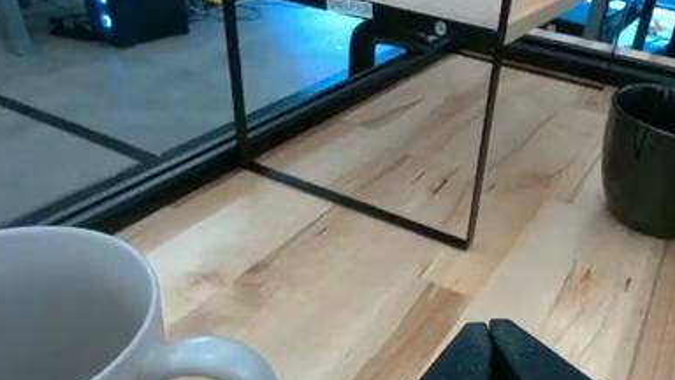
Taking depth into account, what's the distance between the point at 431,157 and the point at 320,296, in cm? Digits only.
20.7
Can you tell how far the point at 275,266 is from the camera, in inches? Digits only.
14.6
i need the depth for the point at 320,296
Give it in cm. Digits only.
34.3
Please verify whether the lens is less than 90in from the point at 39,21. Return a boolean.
false
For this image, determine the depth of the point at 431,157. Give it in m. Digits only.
0.504
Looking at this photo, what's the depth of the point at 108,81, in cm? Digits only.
308.8
